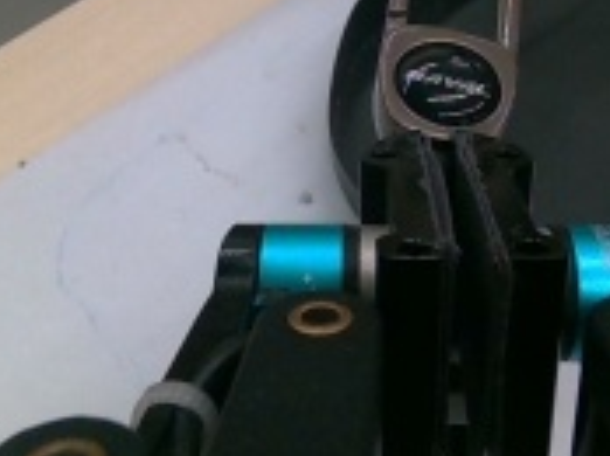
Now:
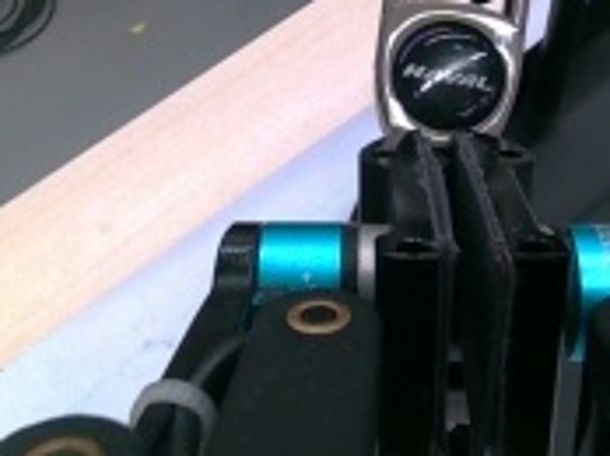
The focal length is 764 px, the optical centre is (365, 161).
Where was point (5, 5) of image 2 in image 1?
out of view
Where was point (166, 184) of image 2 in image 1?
[166, 21]
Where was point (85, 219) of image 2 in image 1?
[90, 50]
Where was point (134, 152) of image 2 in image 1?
out of view
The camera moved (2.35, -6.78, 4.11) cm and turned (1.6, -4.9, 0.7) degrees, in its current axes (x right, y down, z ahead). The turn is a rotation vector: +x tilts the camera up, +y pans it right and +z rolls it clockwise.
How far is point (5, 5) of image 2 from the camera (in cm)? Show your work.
Match in image 1: out of view, so can't triangulate
Depth by eye ≈ 132.3 cm
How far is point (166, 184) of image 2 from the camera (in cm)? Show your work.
Match in image 1: (166, 21)
Lens distortion: small
Corrected for the turn = (166, 21) rotated by (-1.6, 4.9, -0.7) degrees = (234, 47)
Parallax in y = 47 − 184 = -137 px
Pixels from centre = 47 − 161 = -114 px
Depth = (focal length × move down − pixels from centre × move ahead) / parallax = (764 × (-6.78) − (-114) × 4.11) / (-137) = (-5179.92 − (-468.54)) / (-137) = -4711.38 / (-137) = 34.4 cm
